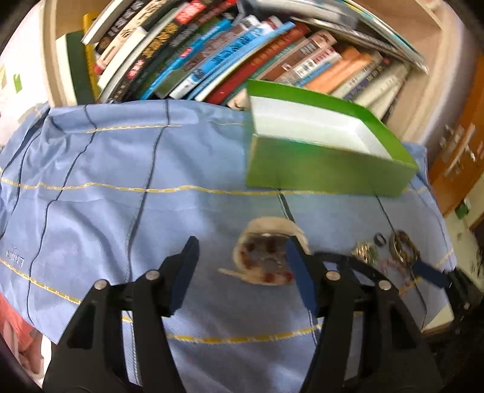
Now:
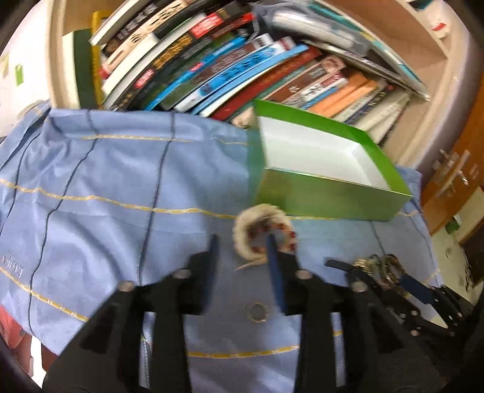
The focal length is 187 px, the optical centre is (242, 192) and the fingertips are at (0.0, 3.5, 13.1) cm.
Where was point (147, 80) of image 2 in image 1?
[139, 70]
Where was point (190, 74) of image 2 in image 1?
[180, 60]
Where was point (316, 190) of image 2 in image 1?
[314, 161]
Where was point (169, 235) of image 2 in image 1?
[160, 213]
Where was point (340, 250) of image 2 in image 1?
[345, 226]
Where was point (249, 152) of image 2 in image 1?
[245, 131]
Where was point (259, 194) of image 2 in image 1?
[252, 166]
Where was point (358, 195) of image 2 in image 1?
[360, 166]
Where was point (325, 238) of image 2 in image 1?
[329, 214]
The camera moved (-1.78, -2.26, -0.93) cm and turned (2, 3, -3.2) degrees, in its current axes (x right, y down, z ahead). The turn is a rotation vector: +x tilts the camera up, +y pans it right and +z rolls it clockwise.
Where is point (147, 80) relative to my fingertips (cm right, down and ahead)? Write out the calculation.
Match in image 1: (139, 70)
Lens distortion: too large to triangulate
Estimated depth ~ 21.9 cm
Right of the camera ~ -14.4 cm
Down from the camera ~ -17.0 cm
From the fingertips = (right, down, depth) - fingertips = (-14.4, -17.0, 21.9) - (0.0, 3.5, 13.1) = (-14.4, -20.5, 8.8) cm
Is that point where the fingertips would close? no
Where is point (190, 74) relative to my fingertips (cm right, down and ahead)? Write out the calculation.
Match in image 1: (180, 60)
Lens distortion: too large to triangulate
Estimated depth ~ 24.7 cm
Right of the camera ~ -8.4 cm
Down from the camera ~ -18.9 cm
From the fingertips = (right, down, depth) - fingertips = (-8.4, -18.9, 24.7) - (0.0, 3.5, 13.1) = (-8.4, -22.4, 11.6) cm
Is that point where the fingertips would close? no
